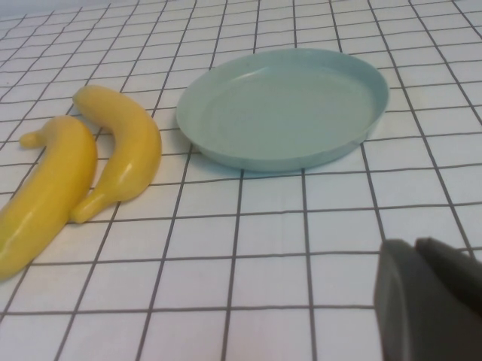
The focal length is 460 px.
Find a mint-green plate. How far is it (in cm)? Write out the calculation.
Pixel: (286, 105)
Endpoints: (177, 122), (387, 99)
Span in pixels = √((387 − 177)² + (122 − 99)²) = 211 px
True span ≈ 19.9 cm
Distance = focal length × true span ÷ span in pixels = 460 × 19.9 ÷ 211 = 43.4 cm
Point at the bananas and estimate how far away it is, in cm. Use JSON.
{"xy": [45, 189], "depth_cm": 35.6}
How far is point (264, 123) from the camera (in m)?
0.451
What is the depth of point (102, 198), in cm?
37.1
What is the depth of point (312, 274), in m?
0.303
